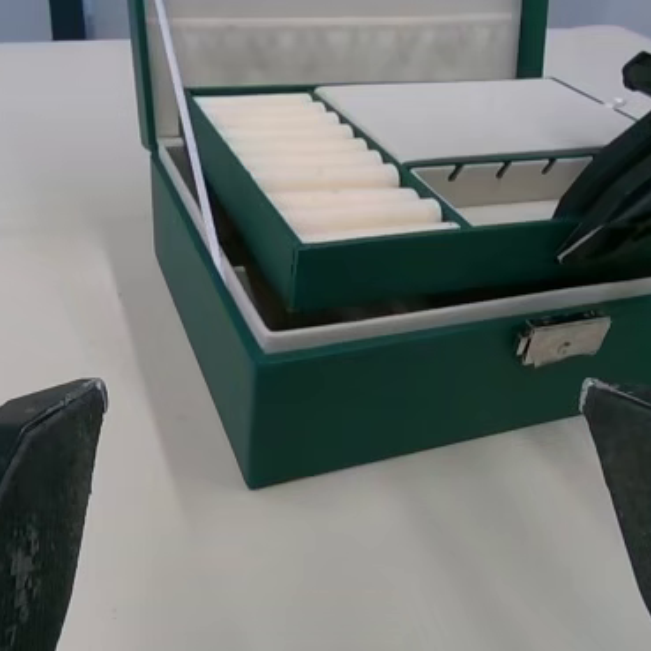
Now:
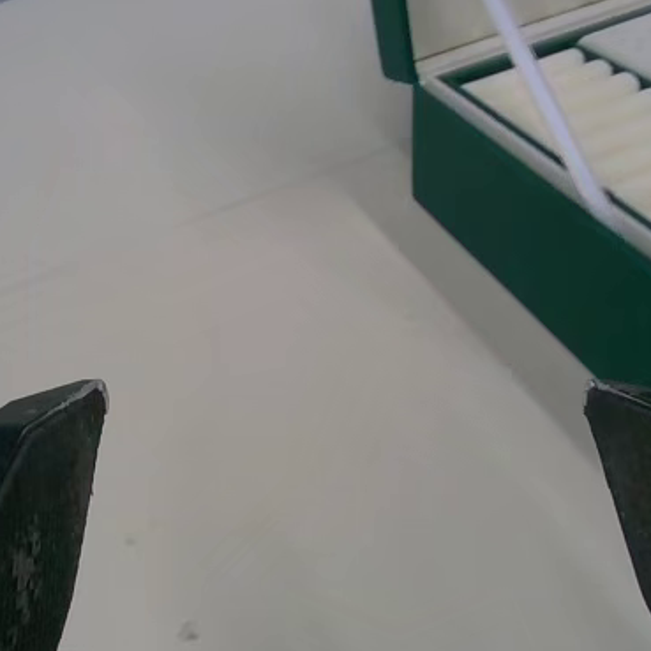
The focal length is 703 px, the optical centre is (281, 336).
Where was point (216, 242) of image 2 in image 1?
out of view
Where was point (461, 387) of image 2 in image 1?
hidden
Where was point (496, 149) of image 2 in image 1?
[181, 208]
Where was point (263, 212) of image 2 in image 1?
[22, 241]
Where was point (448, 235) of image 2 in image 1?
[166, 287]
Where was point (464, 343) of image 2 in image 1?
[125, 370]
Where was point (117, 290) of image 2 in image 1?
out of view
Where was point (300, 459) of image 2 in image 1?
out of view
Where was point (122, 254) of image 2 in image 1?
out of view
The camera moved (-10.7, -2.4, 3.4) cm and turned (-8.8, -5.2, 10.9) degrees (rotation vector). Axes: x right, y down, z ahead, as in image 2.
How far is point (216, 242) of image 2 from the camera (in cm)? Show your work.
Match in image 1: out of view, so can't triangulate
Depth by eye ~ 32.8 cm
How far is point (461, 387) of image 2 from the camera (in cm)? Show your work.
Match in image 1: hidden, so can't triangulate
Depth by eye ~ 24.8 cm
